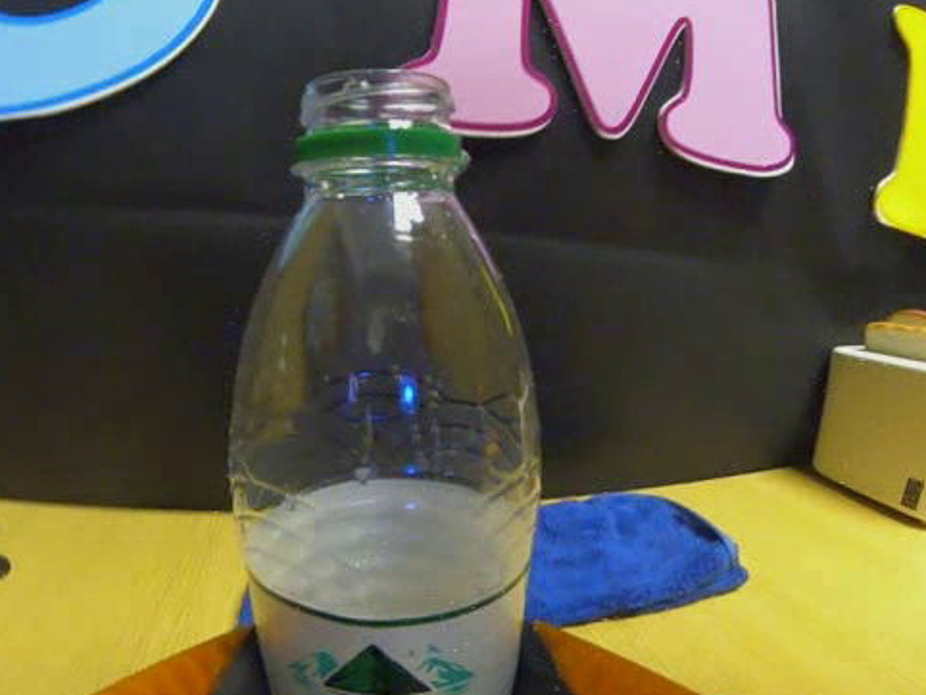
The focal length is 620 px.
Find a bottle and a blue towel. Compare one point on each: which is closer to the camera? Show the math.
Bottle: at (381, 404), depth ≈ 9.6 cm
Blue towel: at (629, 553), depth ≈ 39.5 cm
Compare the depths: 9.6 < 39.5
Answer: bottle
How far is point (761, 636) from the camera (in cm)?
29.7
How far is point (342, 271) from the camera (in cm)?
9.9
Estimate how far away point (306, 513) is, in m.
0.099
